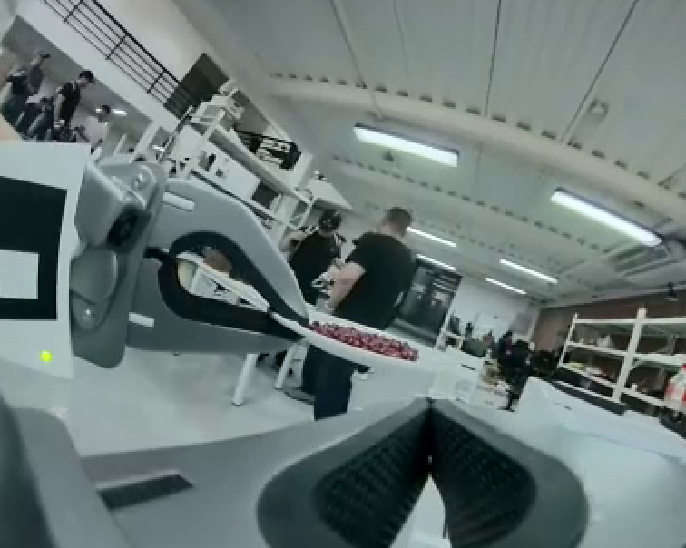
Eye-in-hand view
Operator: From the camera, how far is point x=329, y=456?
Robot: 0.09 metres
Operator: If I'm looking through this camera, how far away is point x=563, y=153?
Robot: 1.67 metres
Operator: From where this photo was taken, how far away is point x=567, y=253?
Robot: 3.36 metres
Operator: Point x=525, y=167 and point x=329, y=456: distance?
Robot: 3.10 metres
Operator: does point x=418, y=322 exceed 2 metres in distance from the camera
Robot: yes
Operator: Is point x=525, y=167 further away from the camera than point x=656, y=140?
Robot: yes
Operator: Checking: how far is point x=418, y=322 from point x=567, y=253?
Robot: 3.03 metres
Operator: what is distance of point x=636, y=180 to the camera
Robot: 1.37 metres
